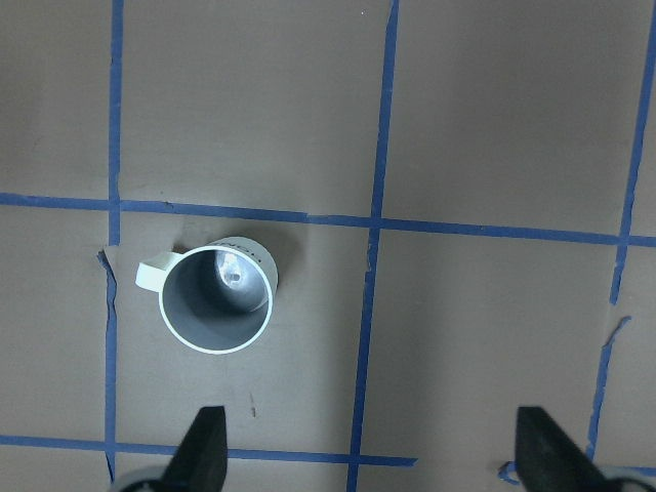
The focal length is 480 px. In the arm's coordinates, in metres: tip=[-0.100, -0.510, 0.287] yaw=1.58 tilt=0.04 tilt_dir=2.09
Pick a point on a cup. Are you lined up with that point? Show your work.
Cup: pixel (215, 289)
Spot straight below the gripper: (335, 279)
Error right in the image ≈ -0.113 m
Error up in the image ≈ -0.006 m
Image right, in the arm's axes = (cos(yaw), sin(yaw)) = (cos(1.58), sin(1.58)) = (-0.009, 1.000)
Image up, in the arm's axes = (-sin(yaw), cos(yaw)) = (-1.000, -0.009)
Move = error right × image right + error up × image up = -0.113 × (-0.009, 1.000) + (-0.006) × (-1.000, -0.009) = (0.007, -0.113) m
Goal = tip + move = (-0.100, -0.510) + (0.007, -0.113) = (-0.093, -0.623) m
Distance to move = √(0.007² + (-0.113)²) = 0.113 m
Lined up (within 0.02 m)? 0.113 ≥ 0.02, so no
